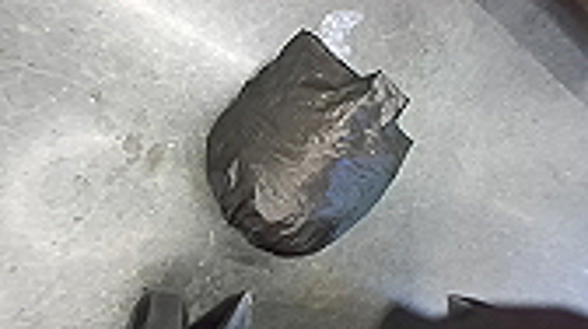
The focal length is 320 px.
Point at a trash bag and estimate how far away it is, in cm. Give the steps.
Pixel: (309, 141)
Edges: (231, 223), (379, 75)
Apparent span = √((379 − 231)² + (223 − 75)²) = 209 px
Real span ≈ 30.1 cm
Depth = focal length × real span ÷ apparent span = 320 × 30.1 ÷ 209 = 46.1 cm
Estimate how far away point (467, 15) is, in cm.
84.4
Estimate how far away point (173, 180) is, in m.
0.560
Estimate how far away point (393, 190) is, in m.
0.776
